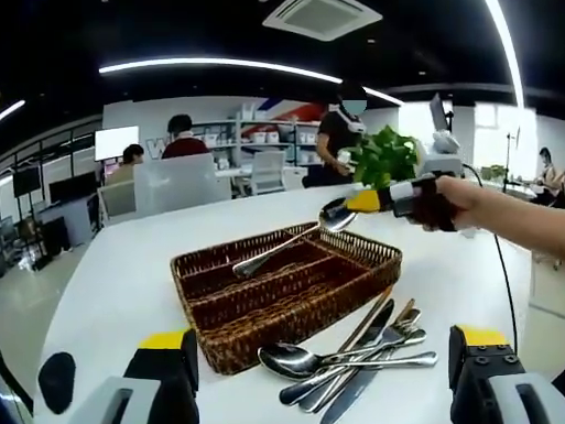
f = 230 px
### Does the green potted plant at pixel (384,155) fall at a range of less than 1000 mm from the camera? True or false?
True.

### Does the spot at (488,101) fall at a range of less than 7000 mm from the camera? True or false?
True.

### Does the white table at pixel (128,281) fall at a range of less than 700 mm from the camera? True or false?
True.

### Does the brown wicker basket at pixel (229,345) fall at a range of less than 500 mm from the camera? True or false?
True.

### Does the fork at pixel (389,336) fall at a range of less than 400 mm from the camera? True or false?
True.

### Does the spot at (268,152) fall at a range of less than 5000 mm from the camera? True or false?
True.

